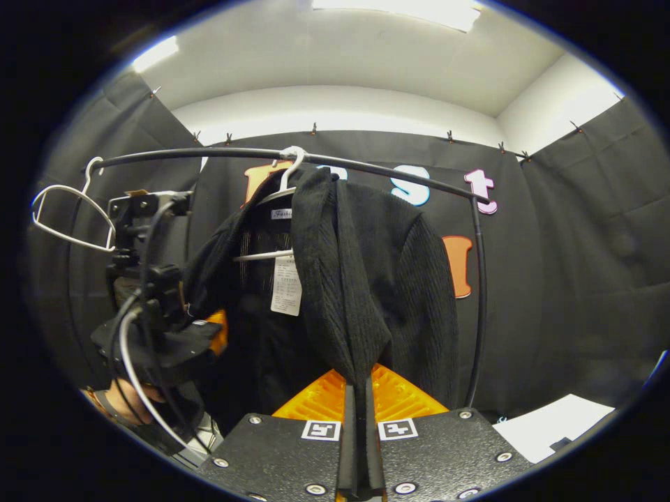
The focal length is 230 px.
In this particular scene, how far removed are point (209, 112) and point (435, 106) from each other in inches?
89.86

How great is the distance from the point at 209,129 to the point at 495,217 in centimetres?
218.0

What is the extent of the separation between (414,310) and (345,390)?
13.0 centimetres

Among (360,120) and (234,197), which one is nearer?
(234,197)

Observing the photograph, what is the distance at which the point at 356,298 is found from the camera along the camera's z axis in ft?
0.450

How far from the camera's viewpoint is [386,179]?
1.000 m

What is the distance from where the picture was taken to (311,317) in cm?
13.5

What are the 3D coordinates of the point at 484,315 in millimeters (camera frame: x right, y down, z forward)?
(298, 147, 359)

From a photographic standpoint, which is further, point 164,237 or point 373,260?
point 164,237

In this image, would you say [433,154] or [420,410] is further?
[433,154]

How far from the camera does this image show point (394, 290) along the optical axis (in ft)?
0.712

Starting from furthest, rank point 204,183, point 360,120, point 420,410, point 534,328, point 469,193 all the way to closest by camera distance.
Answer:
1. point 360,120
2. point 204,183
3. point 534,328
4. point 469,193
5. point 420,410

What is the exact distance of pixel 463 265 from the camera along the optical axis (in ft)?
2.838

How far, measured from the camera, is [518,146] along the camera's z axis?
153.4 centimetres

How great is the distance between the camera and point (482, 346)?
346 mm

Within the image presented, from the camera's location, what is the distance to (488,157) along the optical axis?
97.5 cm

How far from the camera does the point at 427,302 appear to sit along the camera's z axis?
0.640 ft

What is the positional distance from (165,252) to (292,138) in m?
0.981

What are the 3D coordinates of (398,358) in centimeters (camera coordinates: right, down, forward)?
(6.1, 12.1, 19.3)

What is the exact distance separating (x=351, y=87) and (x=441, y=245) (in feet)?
8.275

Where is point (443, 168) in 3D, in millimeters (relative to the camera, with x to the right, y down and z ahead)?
(543, -485, 975)

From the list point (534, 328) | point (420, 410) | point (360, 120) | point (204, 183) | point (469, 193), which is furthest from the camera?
point (360, 120)

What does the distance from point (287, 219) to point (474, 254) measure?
34.66 inches
